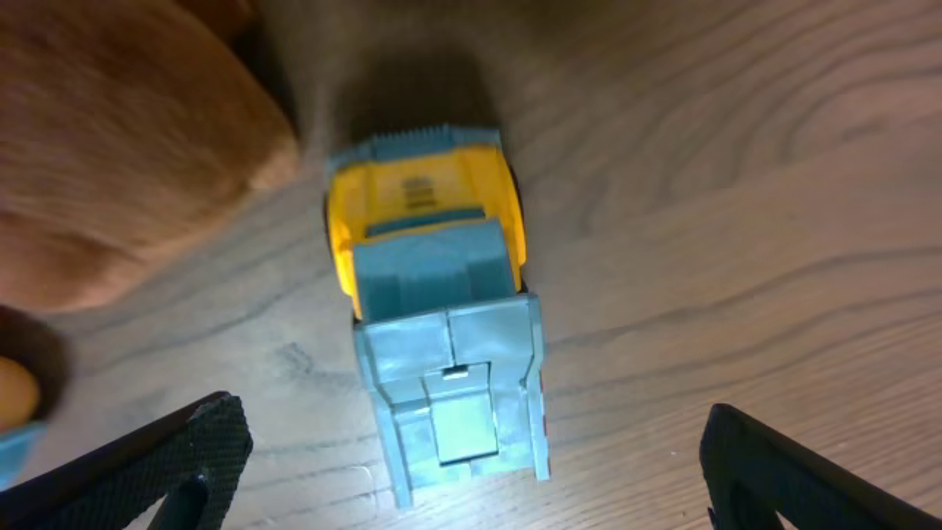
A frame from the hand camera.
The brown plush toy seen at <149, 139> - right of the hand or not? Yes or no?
no
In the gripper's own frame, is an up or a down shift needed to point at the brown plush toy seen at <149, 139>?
Go up.
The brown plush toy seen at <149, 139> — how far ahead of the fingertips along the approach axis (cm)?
About 2.9 cm along the axis.
